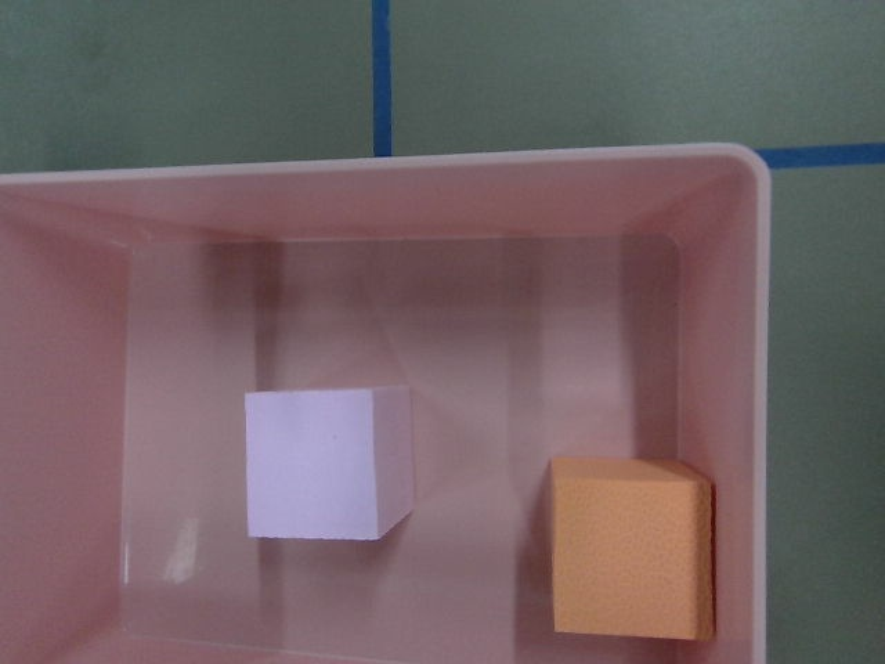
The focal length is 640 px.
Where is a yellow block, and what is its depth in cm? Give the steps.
Location: (631, 518)
Endpoints: (553, 548), (711, 548)
Apparent size = 711 - 553 = 158 px
Actual size ≈ 6.2 cm
Depth = focal length * actual size / apparent size = 640 * 6.2 / 158 = 25.1 cm
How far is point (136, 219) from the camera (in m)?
0.32
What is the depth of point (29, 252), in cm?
30.6
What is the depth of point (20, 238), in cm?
30.1
